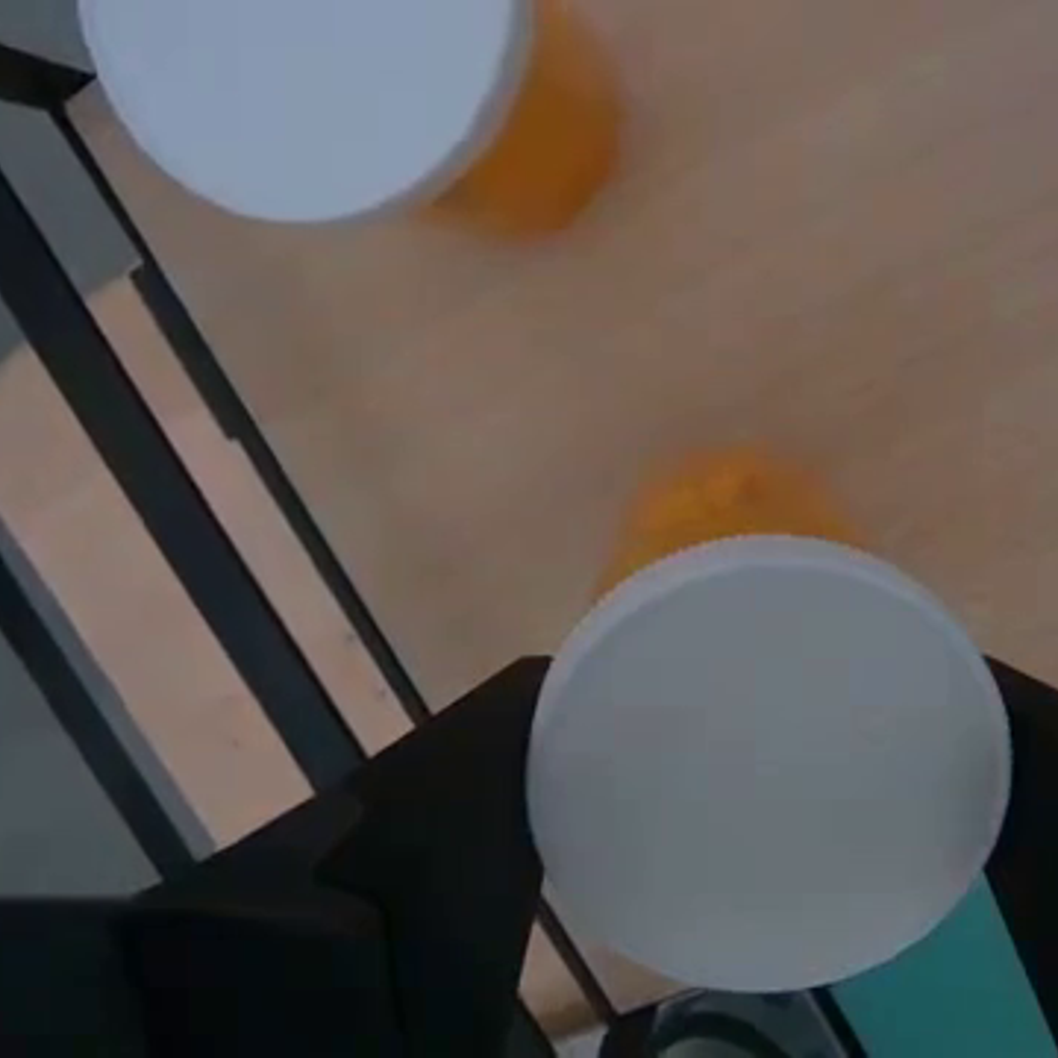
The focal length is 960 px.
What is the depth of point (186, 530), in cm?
14.1
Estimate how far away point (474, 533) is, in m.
0.170
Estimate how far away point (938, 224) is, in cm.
14.5
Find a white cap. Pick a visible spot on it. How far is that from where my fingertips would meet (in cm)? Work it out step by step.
Where the fingertips would meet: pixel (757, 704), depth ≈ 11.0 cm
White cap: pixel (768, 780), depth ≈ 8.5 cm
Ahead = object depth - fingertip depth = 8.5 - 11.0 = -2.5 cm
Right of the fingertips ≈ -0.1 cm
Down from the fingertips ≈ 0.3 cm
Distance = √(ahead² + right² + down²) = √((-2.5)² + (-0.1)² + 0.3²) = 2.5 cm
